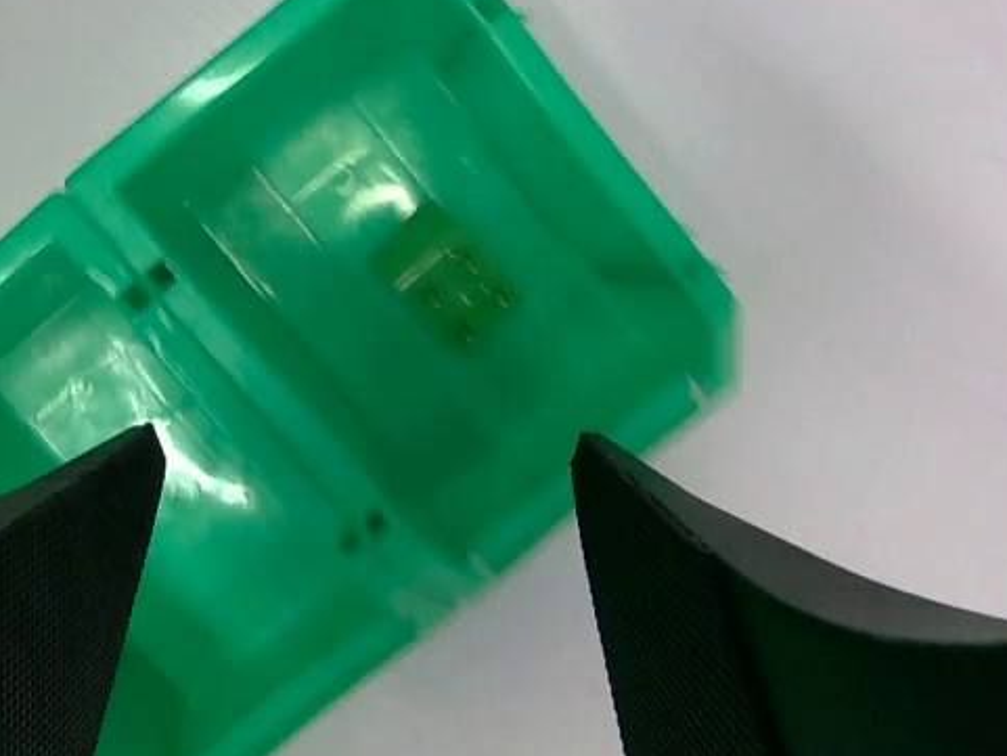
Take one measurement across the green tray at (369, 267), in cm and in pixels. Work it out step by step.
Real size ≈ 17.9 cm
Edges: (46, 202), (412, 641)
Size in pixels = sqrt((412 - 46)^2 + (641 - 202)^2) = 572 px
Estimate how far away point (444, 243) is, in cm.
28.1
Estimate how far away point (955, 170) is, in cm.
30.4
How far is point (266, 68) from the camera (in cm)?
21.6
